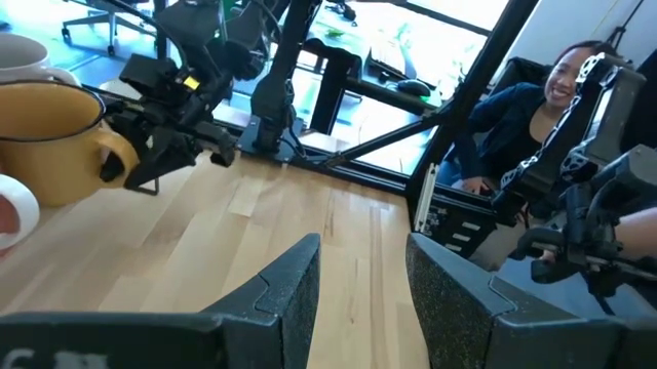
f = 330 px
1. Is the camera more than 20 cm away from the surface at (x=201, y=276)? True or false?
true
2. How far does the surface at (x=110, y=287) lie from the point of view of this shot?
45.6 cm
3. How far would I have to move to get from the surface at (x=201, y=276) to the surface at (x=110, y=287) in a straight line?
11.9 cm
4. Say which is more distant from the camera: the surface at (x=244, y=291) or the surface at (x=474, y=21).
the surface at (x=474, y=21)
5. camera to the surface at (x=206, y=201) longer than camera to the surface at (x=513, y=75)? True or false?
false
6. distance from camera to the surface at (x=304, y=21)?
61.1 cm
7. Between the surface at (x=244, y=291) and the surface at (x=474, y=21), what's the distance?
375.6 cm
8. Measure the straight-line distance from the surface at (x=513, y=75) to the surface at (x=206, y=201).
148.5 cm
